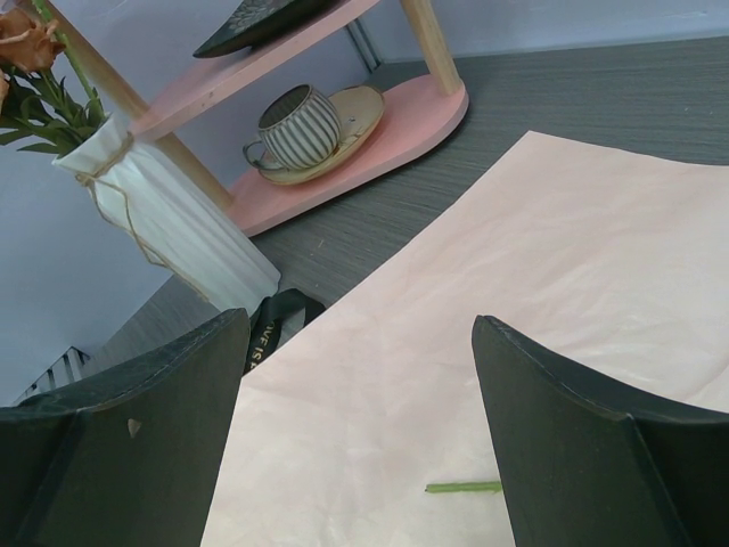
Suppose the striped cup @ [300, 128] slid a tiny bit left within the picture. Would its on-screen distance from the white vase @ [183, 234] grow?
A. no B. yes
Answer:
A
Which side of the white vase @ [183, 234], right or left from the camera's view, is farther from the striped cup @ [300, 128] for a hand to reach in?
A. right B. left
Answer:
B
If you swept your eyes up from the bottom edge of the picture, which of the striped cup @ [300, 128] or the white vase @ [183, 234] would you come to first?
A. the white vase B. the striped cup
Answer:
A
